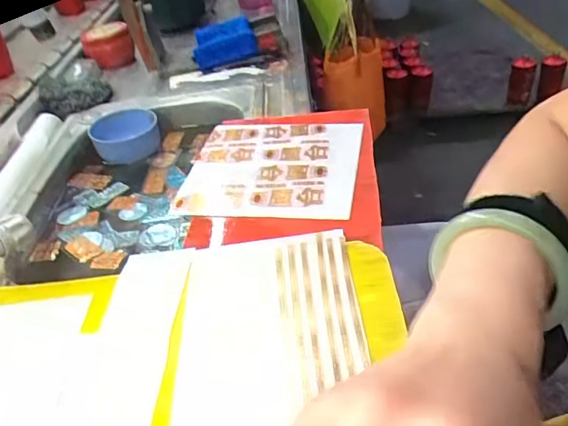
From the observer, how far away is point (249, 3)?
1289 millimetres

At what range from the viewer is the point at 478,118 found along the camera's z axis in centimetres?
222.6

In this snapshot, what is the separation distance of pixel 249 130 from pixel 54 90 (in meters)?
0.395

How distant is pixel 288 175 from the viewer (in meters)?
0.584

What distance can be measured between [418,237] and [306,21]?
623 millimetres

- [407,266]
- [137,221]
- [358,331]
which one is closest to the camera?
[358,331]

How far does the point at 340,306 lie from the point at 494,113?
7.124 ft

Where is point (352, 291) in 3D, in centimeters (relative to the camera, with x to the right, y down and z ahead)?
(6.2, 7.0, 42.4)

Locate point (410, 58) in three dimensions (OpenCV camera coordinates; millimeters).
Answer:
(627, -763, 2333)

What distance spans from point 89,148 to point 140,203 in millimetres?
183

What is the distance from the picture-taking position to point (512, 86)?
7.188 ft

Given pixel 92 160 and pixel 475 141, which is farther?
pixel 475 141

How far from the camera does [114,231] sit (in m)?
0.642

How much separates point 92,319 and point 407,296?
863mm

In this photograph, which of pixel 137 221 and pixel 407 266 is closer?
pixel 137 221

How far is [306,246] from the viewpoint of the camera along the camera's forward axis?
1.545 feet

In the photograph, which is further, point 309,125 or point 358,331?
point 309,125

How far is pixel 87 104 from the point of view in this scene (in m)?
0.846

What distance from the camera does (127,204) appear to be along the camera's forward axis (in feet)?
2.236

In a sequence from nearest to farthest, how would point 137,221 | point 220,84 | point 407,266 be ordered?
point 137,221 → point 220,84 → point 407,266

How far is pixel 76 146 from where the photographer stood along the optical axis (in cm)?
78.4

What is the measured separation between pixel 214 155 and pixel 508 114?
210.5 cm

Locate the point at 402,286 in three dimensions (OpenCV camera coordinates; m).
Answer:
(0.289, 0.180, 1.153)
